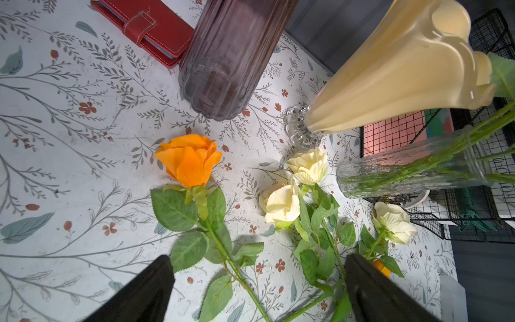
Q: how far r the fingers from the red wallet at column 156, row 24
In inches, please. A rough figure will do.
A: 12
